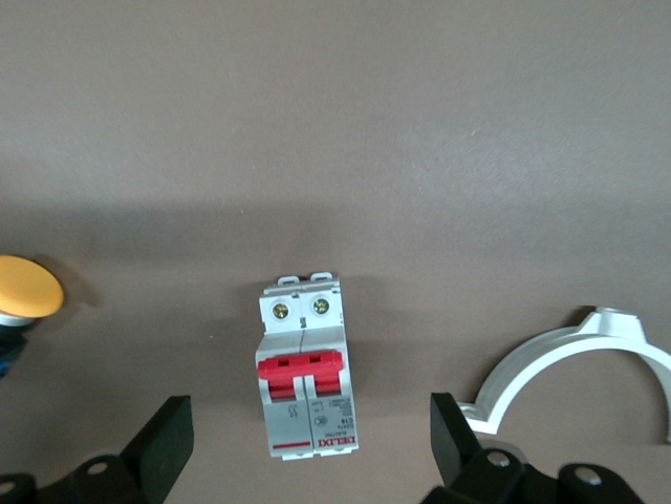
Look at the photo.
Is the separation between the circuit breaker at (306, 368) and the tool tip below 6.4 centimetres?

Yes.

